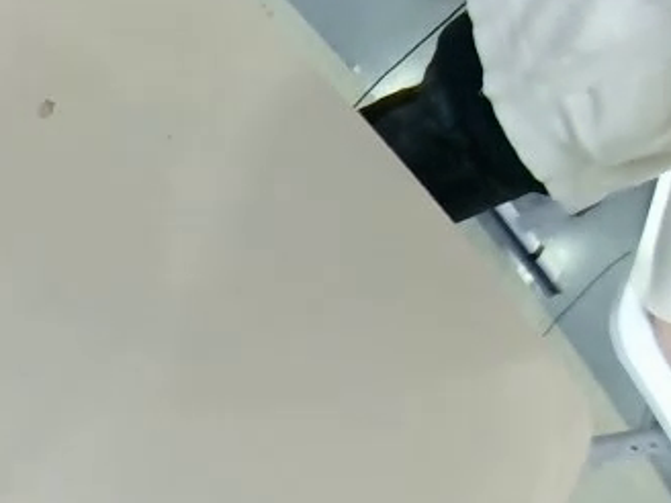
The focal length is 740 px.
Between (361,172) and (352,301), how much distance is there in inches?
4.73

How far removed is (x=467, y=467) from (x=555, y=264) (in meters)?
1.36

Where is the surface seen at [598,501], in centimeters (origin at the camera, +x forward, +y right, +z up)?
(173.8, 68.8, -61.3)

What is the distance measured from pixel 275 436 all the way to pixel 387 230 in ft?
0.71

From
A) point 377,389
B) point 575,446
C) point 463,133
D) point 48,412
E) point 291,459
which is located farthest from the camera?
point 463,133

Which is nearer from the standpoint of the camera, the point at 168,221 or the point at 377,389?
the point at 168,221

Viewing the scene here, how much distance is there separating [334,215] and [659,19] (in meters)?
0.41

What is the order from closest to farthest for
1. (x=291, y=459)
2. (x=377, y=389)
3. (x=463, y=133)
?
(x=291, y=459) → (x=377, y=389) → (x=463, y=133)

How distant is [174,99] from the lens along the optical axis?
22.21 inches

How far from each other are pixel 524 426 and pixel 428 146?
45.6 cm

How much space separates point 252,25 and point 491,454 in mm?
436

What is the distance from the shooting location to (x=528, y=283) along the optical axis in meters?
1.81

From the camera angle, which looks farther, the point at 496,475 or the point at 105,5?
the point at 496,475

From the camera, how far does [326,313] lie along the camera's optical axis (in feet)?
1.91

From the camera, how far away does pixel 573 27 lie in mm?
780

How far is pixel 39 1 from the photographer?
52.2 cm

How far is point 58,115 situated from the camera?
1.646 feet

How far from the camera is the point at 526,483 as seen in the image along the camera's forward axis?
66.1 cm

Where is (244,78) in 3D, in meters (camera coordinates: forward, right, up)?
(0.609, -0.073, 0.146)

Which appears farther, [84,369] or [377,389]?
[377,389]

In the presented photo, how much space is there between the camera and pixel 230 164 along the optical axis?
574 mm

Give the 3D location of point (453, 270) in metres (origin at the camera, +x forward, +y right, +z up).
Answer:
(0.680, 0.109, -0.017)

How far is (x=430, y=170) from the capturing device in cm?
102.9
